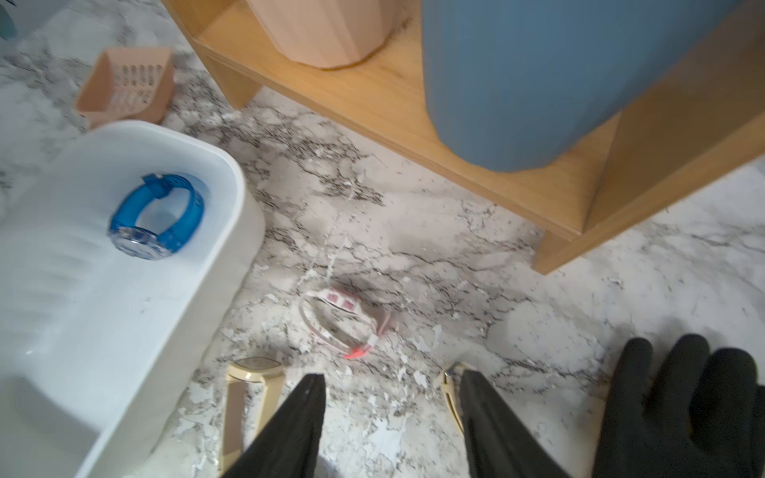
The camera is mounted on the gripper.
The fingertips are 5.0in off the table.
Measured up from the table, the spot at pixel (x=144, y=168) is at 1.4in.
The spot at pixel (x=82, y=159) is 2.2in above the table.
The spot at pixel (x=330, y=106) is 3.0in above the table.
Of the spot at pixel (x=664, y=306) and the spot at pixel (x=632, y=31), the spot at pixel (x=664, y=306) is lower.
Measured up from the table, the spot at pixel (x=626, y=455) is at 0.8in.
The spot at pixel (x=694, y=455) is 0.7in above the table.
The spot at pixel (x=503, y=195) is 2.9in above the table.
